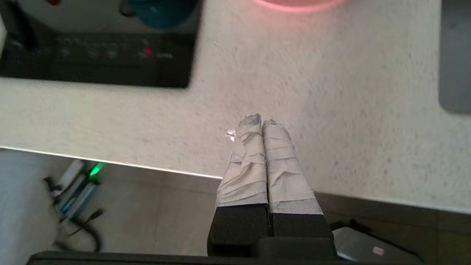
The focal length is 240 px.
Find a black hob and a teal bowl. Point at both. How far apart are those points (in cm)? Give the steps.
Black hob: at (99, 59), depth: about 32.0 cm
Teal bowl: at (162, 13), depth: about 31.7 cm
Gap in the image plane: about 10.4 cm
Depth gap = 32.0 - 31.7 = 0.3 cm
Distance = sqrt(gap in the image plane^2 + depth gap^2) = sqrt(10.4^2 + 0.3^2) = 10.4 cm
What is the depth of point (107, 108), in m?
0.309
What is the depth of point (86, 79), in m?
0.318
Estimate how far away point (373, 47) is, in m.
0.271
